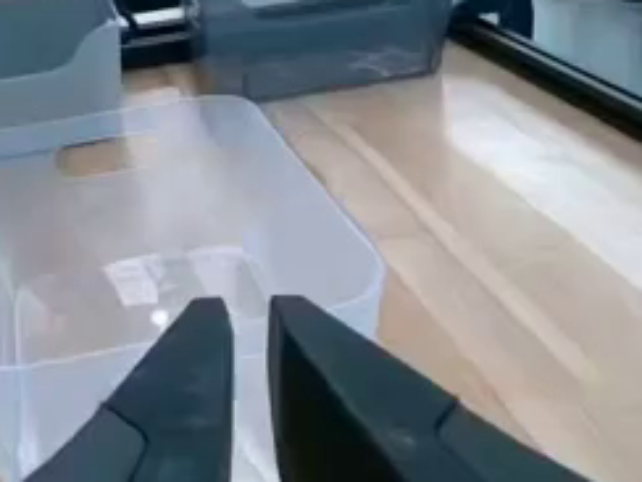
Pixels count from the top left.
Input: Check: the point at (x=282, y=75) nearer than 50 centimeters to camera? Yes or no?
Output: no
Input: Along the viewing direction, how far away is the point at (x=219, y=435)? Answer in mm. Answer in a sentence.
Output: The point at (x=219, y=435) sits 72 millimeters from the camera.
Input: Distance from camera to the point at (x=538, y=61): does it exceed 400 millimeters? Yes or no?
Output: yes
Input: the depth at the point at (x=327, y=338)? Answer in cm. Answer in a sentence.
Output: In this image, the depth of the point at (x=327, y=338) is roughly 9.6 centimeters.
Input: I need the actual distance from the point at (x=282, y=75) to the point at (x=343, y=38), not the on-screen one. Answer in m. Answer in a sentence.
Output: Measured point to point, the point at (x=282, y=75) and the point at (x=343, y=38) are 0.052 meters apart.
